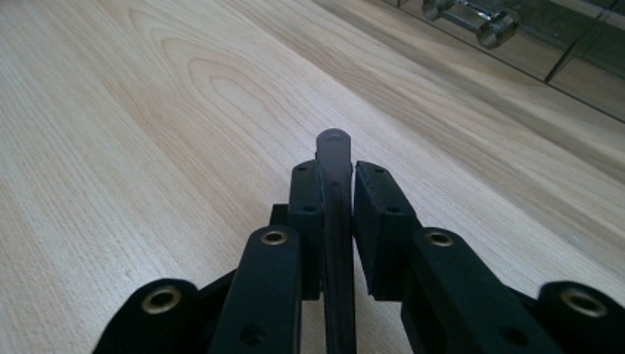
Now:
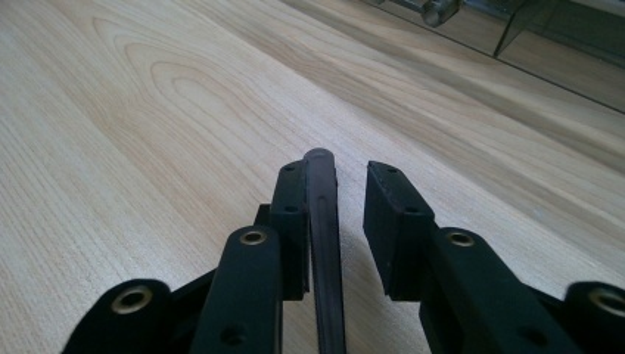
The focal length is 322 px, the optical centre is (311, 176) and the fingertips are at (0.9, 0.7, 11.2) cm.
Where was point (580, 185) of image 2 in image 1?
[620, 215]
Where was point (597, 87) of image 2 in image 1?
out of view
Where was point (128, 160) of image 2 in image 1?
[167, 156]
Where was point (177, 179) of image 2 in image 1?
[216, 179]
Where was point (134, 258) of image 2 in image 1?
[174, 257]
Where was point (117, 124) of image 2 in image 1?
[154, 119]
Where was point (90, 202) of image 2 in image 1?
[129, 197]
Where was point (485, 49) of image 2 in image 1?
[537, 74]
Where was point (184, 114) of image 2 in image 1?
[223, 114]
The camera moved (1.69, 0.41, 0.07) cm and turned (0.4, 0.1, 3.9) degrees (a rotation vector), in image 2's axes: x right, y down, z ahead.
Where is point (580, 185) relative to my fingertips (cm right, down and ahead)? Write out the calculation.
Same point in image 1: (620, 215)
Lens distortion: small
Corrected for the turn = (620, 215) rotated by (-0.4, -0.1, -3.9) degrees = (621, 196)
Parallax in x = 621 - 580 = 41 px
Pixels from centre = 621 - 311 = 310 px
Depth = (focal length × move right - pixels from centre × move ahead) / parallax = (322 × 1.69 - 310 × 0.07) / 41 = (544.18 - 21.7) / 41 = 522.48 / 41 = 12.7 cm
Right of the camera = (x - centre x) × depth / focal length = (580 - 311) × 12.7 / 322 = 10.6 cm
Down from the camera = (y - centre y) × depth / focal length = (185 - 176) × 12.7 / 322 = 0.4 cm
Offset = (right, down, depth) - fingertips = (10.6, 0.4, 12.7) - (0.9, 0.7, 11.2) = (9.7, -0.3, 1.5) cm
If I closed now, would that point be between the fingertips? no
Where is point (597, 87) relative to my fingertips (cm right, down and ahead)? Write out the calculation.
Same point in image 1: out of view, so can't triangulate
Depth by eye ≈ 15.2 cm
Right of the camera = (x - centre x) × depth / focal length = (597 - 311) × 15.2 / 322 = 13.5 cm
Down from the camera = (y - centre y) × depth / focal length = (87 - 176) × 15.2 / 322 = -4.2 cm
Offset = (right, down, depth) - fingertips = (13.5, -4.2, 15.2) - (0.9, 0.7, 11.2) = (12.6, -4.9, 4.0) cm
If I closed now, would that point be between the fingertips? no
